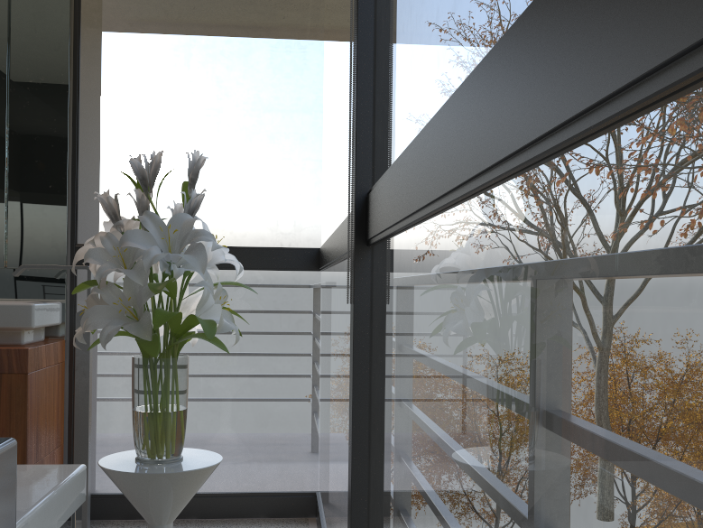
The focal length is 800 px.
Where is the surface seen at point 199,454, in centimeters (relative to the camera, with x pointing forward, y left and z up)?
(208, 40, -50)

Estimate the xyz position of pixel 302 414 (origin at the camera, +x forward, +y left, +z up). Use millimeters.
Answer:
(5543, 339, -1050)

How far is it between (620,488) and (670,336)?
0.32 m

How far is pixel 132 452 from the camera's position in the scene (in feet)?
6.87

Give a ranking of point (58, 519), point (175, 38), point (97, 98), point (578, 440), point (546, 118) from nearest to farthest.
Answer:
point (546, 118) → point (58, 519) → point (578, 440) → point (175, 38) → point (97, 98)

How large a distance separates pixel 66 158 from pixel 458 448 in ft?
6.07

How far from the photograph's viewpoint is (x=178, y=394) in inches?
77.8

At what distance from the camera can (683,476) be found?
282 centimetres

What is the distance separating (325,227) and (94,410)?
4408mm

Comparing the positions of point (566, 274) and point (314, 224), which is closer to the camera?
point (566, 274)

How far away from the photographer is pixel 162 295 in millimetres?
2209

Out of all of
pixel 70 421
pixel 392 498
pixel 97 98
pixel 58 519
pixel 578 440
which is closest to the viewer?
pixel 58 519

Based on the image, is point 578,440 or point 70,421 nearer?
point 578,440

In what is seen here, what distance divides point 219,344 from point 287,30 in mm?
7877

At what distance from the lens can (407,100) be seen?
177 cm

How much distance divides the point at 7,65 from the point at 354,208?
2267mm

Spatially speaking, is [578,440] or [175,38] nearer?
[578,440]

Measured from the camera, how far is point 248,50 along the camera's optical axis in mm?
5806

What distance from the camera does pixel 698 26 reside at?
27 centimetres

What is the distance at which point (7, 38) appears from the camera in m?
3.11

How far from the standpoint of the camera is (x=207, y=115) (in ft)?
18.0

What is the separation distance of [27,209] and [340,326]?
1.35 metres

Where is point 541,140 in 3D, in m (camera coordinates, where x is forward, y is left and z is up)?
(0.45, -0.11, 0.07)
